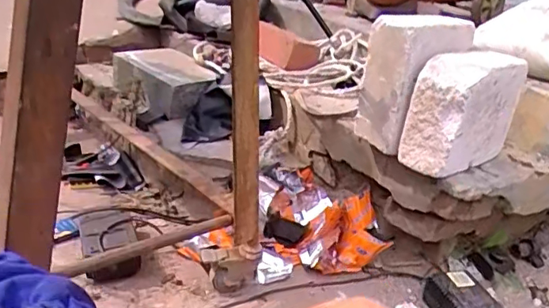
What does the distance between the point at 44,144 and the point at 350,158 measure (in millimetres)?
657

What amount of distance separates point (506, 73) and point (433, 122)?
0.514ft

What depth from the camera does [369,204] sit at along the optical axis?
42.41 inches

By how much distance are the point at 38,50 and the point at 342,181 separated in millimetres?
713

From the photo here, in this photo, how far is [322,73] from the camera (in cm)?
135.2

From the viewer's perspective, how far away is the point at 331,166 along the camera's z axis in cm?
117.0

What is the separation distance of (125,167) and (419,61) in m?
0.717

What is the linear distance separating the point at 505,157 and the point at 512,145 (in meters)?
0.095

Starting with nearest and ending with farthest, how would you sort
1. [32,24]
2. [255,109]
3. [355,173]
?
1. [32,24]
2. [255,109]
3. [355,173]

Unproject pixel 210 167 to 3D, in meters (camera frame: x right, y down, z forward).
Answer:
(-0.136, 0.028, 1.154)

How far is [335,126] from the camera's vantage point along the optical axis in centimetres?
111.7

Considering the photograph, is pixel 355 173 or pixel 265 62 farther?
pixel 265 62

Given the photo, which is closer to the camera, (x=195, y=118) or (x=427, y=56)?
(x=427, y=56)

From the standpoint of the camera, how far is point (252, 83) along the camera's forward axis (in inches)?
33.33

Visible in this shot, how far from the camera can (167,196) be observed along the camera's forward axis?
46.75 inches

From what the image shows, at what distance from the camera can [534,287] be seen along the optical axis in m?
1.086

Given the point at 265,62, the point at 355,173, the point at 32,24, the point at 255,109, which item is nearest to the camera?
the point at 32,24

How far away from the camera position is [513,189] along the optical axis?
960mm

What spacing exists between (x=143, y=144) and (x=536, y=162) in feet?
2.599

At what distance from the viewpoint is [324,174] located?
3.936ft

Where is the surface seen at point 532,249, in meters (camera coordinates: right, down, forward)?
(0.551, 0.203, 1.153)

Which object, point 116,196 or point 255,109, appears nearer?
point 255,109

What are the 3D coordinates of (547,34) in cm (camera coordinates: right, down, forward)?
(58.6, -25.8, 116.0)
